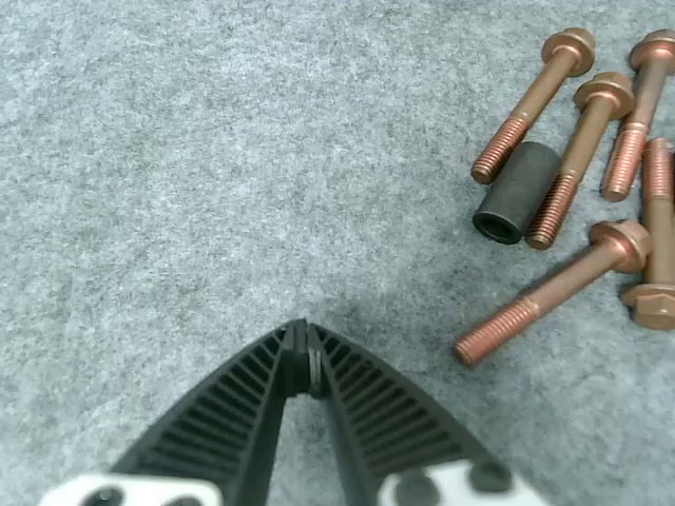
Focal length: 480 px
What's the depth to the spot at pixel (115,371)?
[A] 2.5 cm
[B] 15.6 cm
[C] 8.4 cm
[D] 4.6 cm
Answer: B
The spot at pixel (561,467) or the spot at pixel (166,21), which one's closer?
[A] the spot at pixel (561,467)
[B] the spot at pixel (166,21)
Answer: A
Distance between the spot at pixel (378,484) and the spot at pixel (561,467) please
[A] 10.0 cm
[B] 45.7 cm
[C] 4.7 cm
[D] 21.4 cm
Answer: A
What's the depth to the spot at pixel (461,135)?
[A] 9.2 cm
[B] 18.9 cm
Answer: B
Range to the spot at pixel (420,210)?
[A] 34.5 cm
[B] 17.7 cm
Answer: B
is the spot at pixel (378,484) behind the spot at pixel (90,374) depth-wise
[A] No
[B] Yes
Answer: A
